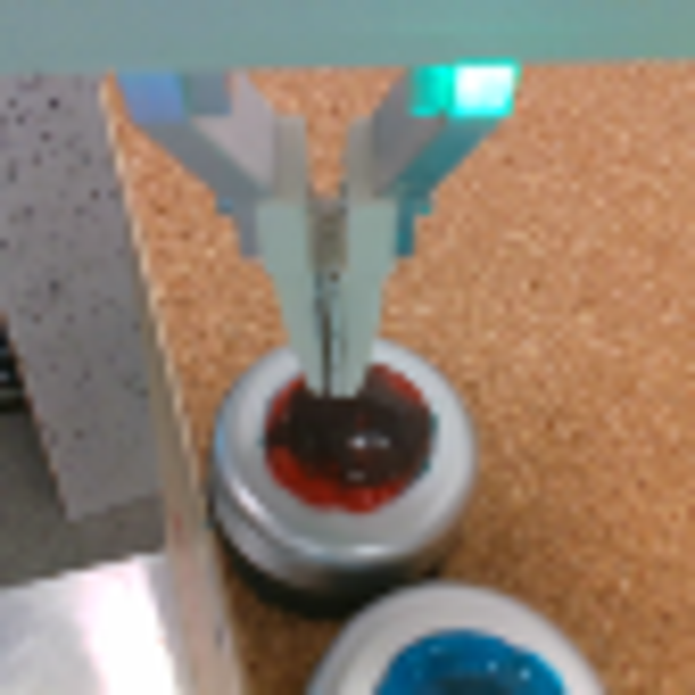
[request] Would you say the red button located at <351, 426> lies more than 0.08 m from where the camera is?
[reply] yes
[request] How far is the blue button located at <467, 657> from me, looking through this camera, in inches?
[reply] 7 in
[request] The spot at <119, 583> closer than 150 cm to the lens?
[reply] yes
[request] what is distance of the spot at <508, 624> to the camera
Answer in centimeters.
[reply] 19 cm
